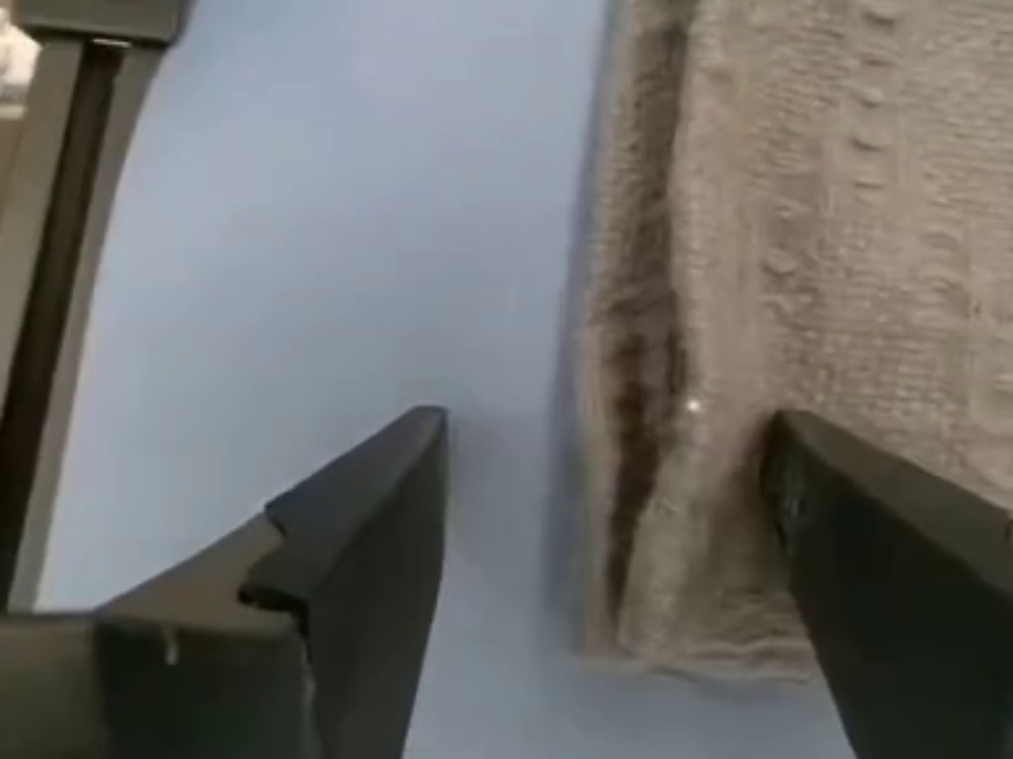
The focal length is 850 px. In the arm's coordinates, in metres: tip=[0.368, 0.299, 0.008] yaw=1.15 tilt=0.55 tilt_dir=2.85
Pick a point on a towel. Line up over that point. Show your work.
Towel: at (993, 194)
Where the gripper would land: (602, 446)
Offset right in the picture ~ 0.057 m
Offset up in the picture ~ 0.036 m
Picture right, in the arm's axes = (cos(yaw), sin(yaw)) = (cos(1.15), sin(1.15)) = (0.408, 0.913)
Picture up, in the arm's axes = (-sin(yaw), cos(yaw)) = (-0.913, 0.408)
Move = offset right * picture right + offset up * picture up = 0.057 * (0.408, 0.913) + 0.036 * (-0.913, 0.408) = (-0.010, 0.067) m
Goal = tip + move = (0.368, 0.299) + (-0.010, 0.067) = (0.358, 0.366) m
Length of the move = sqrt((-0.010)**2 + 0.067**2) = 0.068 m
Lined up already (within 0.02 m)? 0.068 >= 0.02, so no
